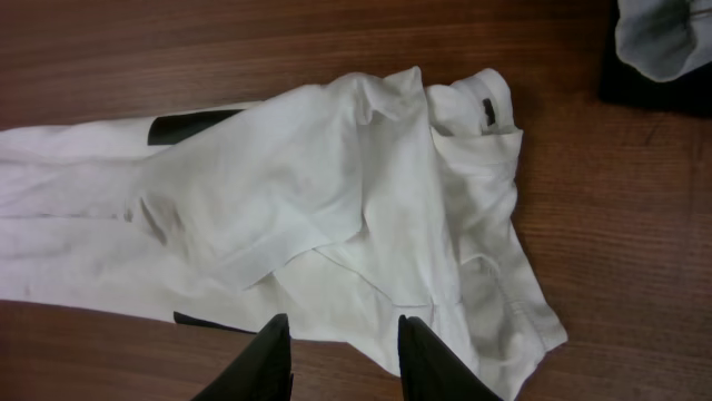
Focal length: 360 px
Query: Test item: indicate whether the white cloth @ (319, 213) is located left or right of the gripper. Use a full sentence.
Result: The white cloth @ (319, 213) is positioned to the gripper's left.
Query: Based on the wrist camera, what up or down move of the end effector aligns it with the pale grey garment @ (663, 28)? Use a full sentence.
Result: The tool-frame vertical offset from the gripper line to the pale grey garment comes out to 7.4 cm up.
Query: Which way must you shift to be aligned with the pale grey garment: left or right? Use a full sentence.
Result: In this image, the pale grey garment sits on the gripper's right.
